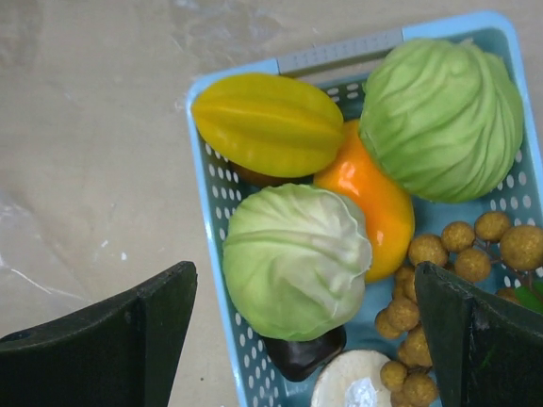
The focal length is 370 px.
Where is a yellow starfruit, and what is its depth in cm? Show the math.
Position in the image: (269, 122)
Edges: (198, 97), (339, 150)
Size in the image = sqrt((339 - 198)**2 + (150 - 97)**2) = 151 px
True size ~ 9.4 cm
Distance from the camera = focal length * true size / size in the image = 370 * 9.4 / 151 = 23.0 cm
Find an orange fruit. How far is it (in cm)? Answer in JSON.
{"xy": [378, 202], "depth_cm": 25.2}
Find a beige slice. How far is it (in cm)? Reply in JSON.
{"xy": [351, 400], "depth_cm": 27.1}
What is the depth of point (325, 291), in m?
0.196
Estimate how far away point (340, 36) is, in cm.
31.1
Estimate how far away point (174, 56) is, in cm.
32.6
